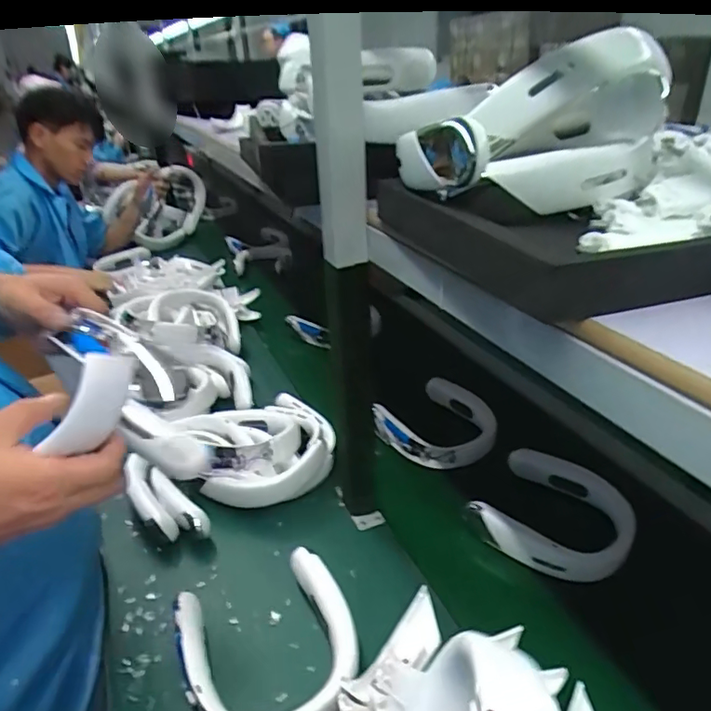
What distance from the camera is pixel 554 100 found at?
1.574 ft

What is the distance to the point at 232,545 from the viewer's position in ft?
2.595

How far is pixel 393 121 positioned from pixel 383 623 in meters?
0.621

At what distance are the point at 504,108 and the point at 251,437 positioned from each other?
2.056ft

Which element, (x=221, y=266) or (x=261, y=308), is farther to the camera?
(x=221, y=266)

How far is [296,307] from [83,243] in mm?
913

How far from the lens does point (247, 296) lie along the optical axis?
1458 millimetres

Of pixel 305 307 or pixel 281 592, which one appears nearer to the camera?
pixel 281 592

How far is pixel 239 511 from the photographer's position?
83.2 cm

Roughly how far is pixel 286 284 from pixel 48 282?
3.290 feet

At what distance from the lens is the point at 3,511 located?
1.185ft

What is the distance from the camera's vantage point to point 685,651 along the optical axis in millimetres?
760

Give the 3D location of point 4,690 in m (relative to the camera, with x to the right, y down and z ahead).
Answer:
(-0.334, 0.319, 0.514)

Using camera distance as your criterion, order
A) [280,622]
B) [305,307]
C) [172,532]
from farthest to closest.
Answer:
[305,307] > [172,532] > [280,622]

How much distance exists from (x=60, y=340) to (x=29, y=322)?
0.041 m

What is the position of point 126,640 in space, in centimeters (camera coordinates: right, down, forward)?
(-27.9, 34.7, 65.8)

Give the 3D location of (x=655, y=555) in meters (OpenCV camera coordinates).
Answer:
(0.440, 0.293, 0.793)

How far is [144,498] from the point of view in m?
0.787

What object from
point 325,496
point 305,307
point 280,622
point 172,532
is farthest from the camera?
point 305,307

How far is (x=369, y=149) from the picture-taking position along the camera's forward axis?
600 mm

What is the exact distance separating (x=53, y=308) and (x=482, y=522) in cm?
61.0

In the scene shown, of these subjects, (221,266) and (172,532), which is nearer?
(172,532)

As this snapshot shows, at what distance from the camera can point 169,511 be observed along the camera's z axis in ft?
2.554
